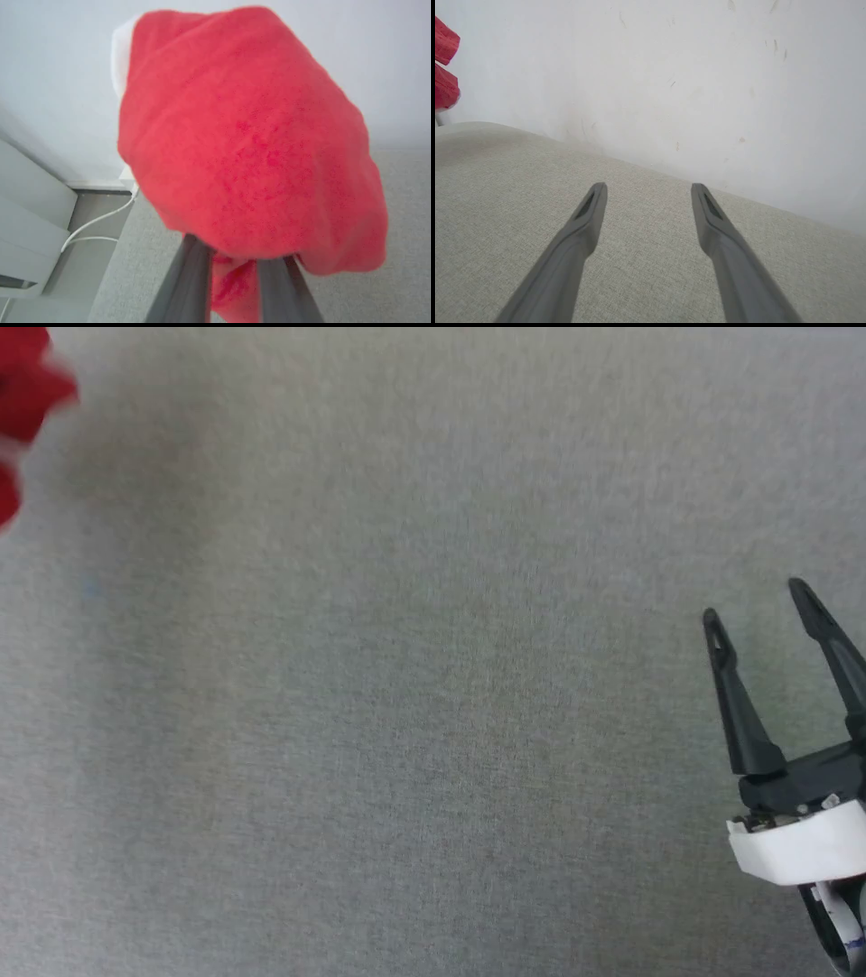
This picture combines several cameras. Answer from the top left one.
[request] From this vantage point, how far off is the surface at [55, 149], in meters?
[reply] 0.663 m
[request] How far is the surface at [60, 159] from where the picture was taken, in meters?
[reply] 0.703 m
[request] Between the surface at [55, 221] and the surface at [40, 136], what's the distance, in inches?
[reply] 12.7 in
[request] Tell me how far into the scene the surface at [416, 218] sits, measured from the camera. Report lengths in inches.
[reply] 8.9 in
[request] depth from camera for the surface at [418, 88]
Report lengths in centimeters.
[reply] 31.8 cm
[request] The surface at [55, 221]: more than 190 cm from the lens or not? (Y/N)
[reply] N
